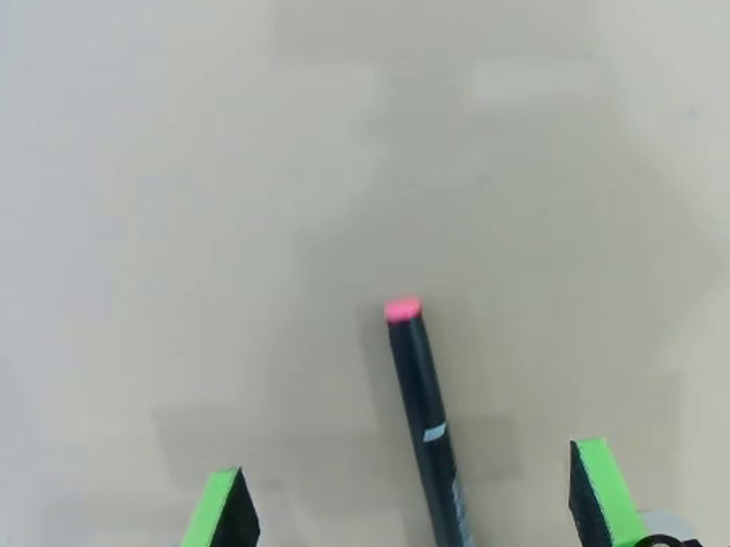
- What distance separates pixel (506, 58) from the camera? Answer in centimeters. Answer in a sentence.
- From where the picture was taken, pixel (506, 58) is about 13.3 cm away.
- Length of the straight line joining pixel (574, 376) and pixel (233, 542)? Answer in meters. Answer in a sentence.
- distance from pixel (574, 376) to pixel (233, 542) is roughly 0.097 m
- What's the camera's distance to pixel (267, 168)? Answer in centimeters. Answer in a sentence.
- The z-distance from the camera to pixel (267, 168) is 14.8 cm.
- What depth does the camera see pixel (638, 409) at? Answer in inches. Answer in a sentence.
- The depth of pixel (638, 409) is 5.9 in.
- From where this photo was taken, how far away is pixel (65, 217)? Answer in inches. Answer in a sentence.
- Relative to the camera, pixel (65, 217) sits at a depth of 6.2 in.
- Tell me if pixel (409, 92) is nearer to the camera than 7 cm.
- No
